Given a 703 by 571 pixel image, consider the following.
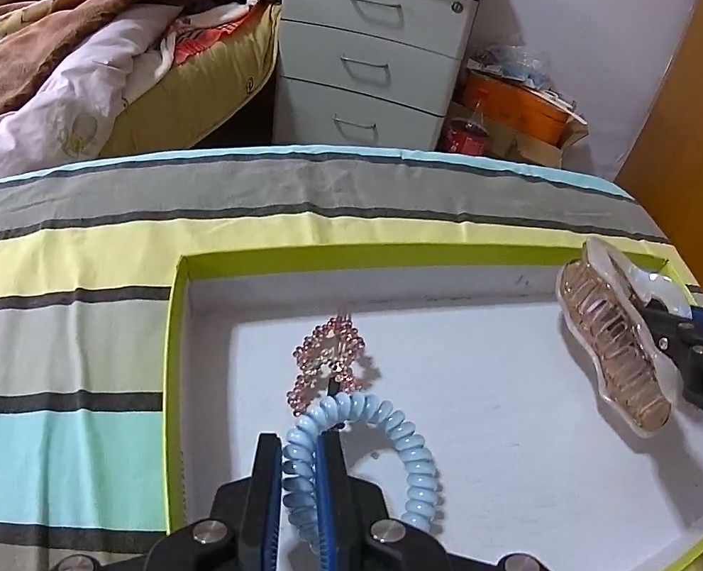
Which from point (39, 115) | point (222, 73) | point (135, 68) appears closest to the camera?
point (39, 115)

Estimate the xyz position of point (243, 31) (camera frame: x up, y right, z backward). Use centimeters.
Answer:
(52.9, -20.1, -77.0)

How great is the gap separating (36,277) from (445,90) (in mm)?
862

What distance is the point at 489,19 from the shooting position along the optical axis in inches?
41.59

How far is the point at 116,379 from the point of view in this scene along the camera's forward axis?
144 mm

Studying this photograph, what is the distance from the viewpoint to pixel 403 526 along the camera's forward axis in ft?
0.254

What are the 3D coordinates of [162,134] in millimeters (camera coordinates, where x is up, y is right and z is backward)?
(257, -301, -640)

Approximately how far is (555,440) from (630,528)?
0.058 metres

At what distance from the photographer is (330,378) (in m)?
0.157

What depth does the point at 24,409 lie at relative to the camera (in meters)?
0.126

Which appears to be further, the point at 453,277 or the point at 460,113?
the point at 460,113

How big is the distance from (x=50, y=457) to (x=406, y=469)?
12.5 centimetres

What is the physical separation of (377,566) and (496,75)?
1.227m

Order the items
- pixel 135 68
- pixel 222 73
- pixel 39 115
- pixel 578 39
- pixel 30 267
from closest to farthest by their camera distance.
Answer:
pixel 30 267
pixel 39 115
pixel 135 68
pixel 222 73
pixel 578 39

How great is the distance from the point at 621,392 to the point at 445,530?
96 mm

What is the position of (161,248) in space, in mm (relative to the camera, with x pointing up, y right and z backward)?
(19, -88, -191)

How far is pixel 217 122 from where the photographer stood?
0.779 metres

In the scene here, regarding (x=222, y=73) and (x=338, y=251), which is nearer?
(x=338, y=251)

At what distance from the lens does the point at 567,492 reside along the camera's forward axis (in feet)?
0.483

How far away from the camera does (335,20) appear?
0.782 metres

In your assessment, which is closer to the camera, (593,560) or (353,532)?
(353,532)

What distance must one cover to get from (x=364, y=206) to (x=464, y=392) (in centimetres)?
11.8

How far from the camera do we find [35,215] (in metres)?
0.193
